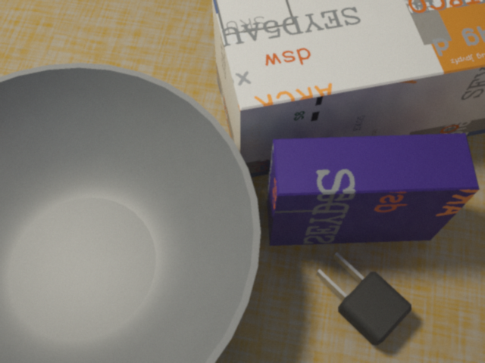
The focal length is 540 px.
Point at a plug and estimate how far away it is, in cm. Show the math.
Pixel: (369, 304)
Opposite edges: (341, 315), (379, 276)
Size in the image = sqrt((379 - 341)**2 + (315 - 276)**2) = 54 px
Actual size ~ 2.6 cm
Depth = focal length * actual size / size in the image = 540 * 2.6 / 54 = 26.0 cm
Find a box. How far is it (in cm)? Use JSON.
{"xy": [367, 187], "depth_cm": 22.8}
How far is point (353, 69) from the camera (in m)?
0.25
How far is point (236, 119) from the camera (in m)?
0.26
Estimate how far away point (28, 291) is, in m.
0.27
